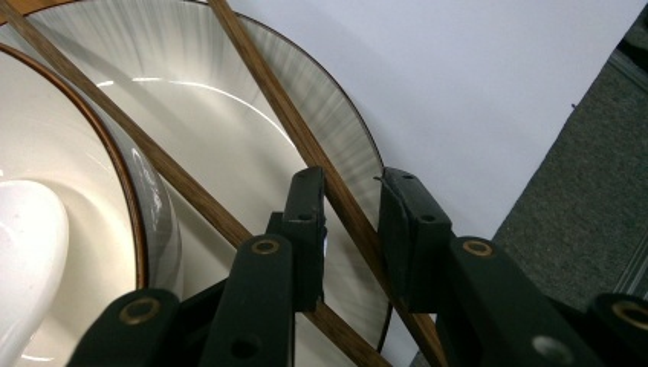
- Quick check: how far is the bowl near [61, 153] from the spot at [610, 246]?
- 1.065 metres
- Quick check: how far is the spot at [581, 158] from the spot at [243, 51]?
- 0.988 metres
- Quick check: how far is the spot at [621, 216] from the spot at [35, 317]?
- 1.097 metres
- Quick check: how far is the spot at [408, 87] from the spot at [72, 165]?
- 0.138 metres
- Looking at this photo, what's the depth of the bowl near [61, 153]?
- 0.108 metres
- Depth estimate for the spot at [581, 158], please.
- 0.837 metres
